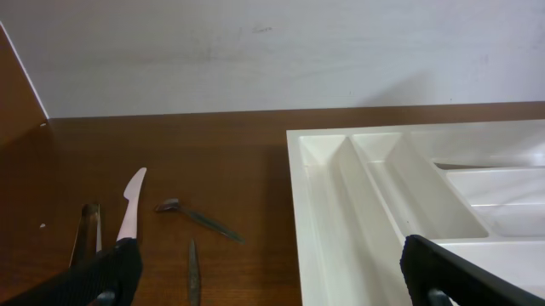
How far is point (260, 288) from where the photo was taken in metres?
0.262

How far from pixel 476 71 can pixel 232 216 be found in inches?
22.15

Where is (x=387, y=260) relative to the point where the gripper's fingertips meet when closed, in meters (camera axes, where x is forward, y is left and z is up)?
(0.176, -0.112, -0.072)

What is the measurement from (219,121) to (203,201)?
9.54 inches

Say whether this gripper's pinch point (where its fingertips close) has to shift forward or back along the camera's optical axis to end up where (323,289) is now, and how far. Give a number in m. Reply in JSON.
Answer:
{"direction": "forward", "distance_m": 0.104}

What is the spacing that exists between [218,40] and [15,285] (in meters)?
0.462

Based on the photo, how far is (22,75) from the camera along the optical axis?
556 millimetres

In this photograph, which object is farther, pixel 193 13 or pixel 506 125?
pixel 193 13

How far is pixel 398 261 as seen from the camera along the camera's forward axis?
9.85 inches

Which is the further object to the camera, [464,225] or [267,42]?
[267,42]

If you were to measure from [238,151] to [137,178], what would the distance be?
0.160 metres

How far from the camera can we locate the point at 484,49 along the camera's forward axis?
0.533m

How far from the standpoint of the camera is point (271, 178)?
0.403 meters

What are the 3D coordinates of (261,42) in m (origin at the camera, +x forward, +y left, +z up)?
(0.534, 0.025, 0.216)

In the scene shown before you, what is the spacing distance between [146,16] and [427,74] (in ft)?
1.841

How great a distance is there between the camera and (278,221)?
333 mm

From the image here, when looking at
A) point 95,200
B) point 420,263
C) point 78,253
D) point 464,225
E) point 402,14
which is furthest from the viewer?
point 402,14

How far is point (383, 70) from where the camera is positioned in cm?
55.7

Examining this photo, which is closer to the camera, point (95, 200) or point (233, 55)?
point (95, 200)

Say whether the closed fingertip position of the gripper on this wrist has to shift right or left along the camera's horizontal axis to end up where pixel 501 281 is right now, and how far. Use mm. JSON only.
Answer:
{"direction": "right", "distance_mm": 53}

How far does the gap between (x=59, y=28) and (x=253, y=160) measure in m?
0.460

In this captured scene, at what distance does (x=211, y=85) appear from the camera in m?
0.579

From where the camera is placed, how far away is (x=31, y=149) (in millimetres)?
513

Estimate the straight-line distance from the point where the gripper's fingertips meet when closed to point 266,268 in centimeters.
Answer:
20.2

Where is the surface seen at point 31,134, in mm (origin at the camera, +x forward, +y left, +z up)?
(565, 502, 39)

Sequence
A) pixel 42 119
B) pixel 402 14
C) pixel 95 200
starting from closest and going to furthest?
1. pixel 95 200
2. pixel 402 14
3. pixel 42 119

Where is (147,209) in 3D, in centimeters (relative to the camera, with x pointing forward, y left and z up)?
(36.2, 16.6, -7.4)
